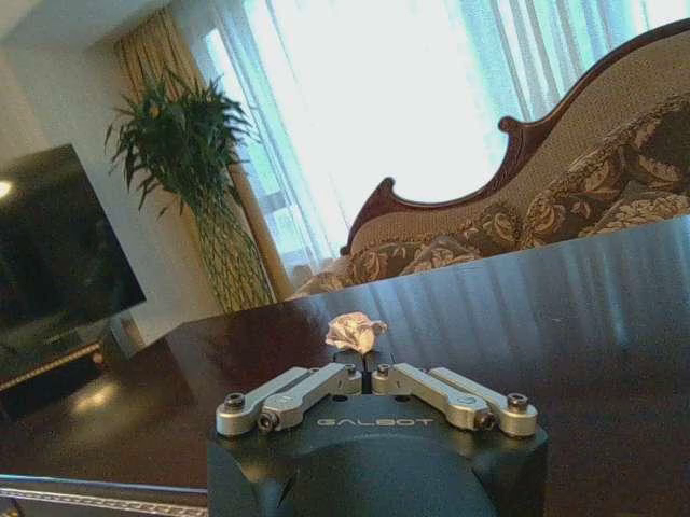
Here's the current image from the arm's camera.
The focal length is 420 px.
The distance from the camera to the surface at x=573, y=68 is 2.02 m.
The camera is separated from the surface at x=573, y=63 by 2.02 m.
The vector from the surface at x=573, y=63 to the surface at x=162, y=295 has a length of 2.70 m.
The surface at x=162, y=295 has a depth from the camera of 2.77 m.
From the viewpoint of this photo, the surface at x=166, y=200 is 2.94 m away.
Of the surface at x=295, y=236 and the surface at x=78, y=349, the one farther from the camera is the surface at x=295, y=236.
Measured in 3D, the distance from the surface at x=166, y=200 to the surface at x=573, y=68 is 2.58 m.
Relative to the camera, the surface at x=66, y=194 sits at a depth of 2.19 m.
